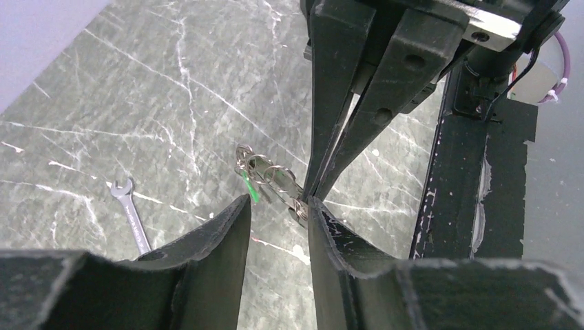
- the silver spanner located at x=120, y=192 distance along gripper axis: 15.4 cm.
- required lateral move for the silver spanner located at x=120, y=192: Left.
